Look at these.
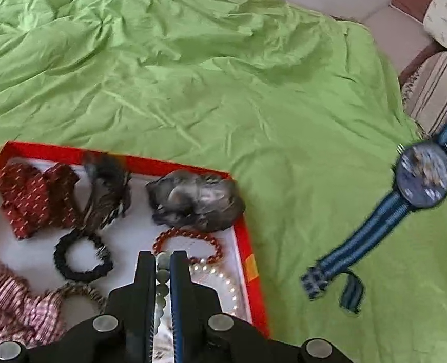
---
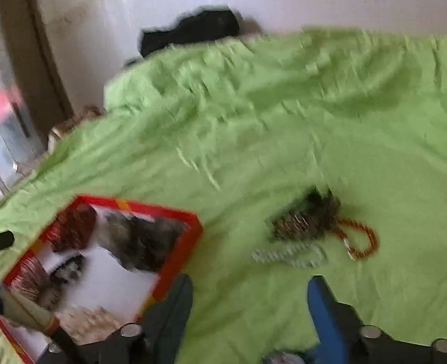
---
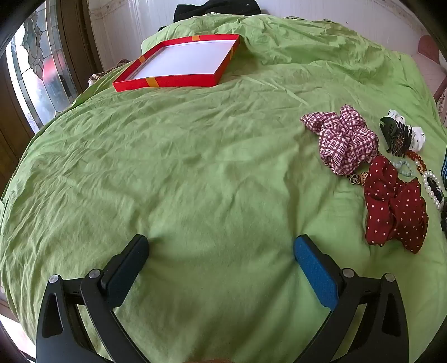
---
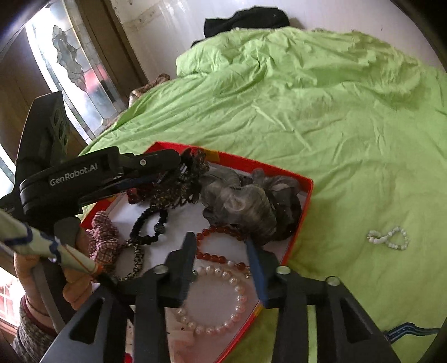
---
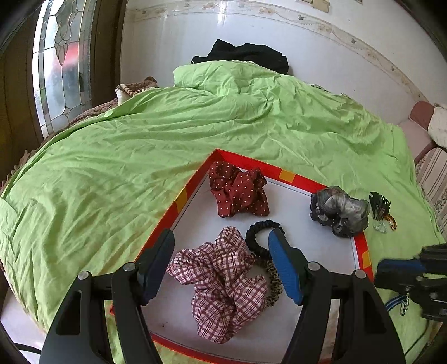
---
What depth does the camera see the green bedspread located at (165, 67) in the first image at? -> Approximately 568 mm.
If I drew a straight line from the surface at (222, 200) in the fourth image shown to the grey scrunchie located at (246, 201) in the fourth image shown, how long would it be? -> Just about 17 mm.
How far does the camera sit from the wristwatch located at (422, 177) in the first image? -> I'd say 159 mm.
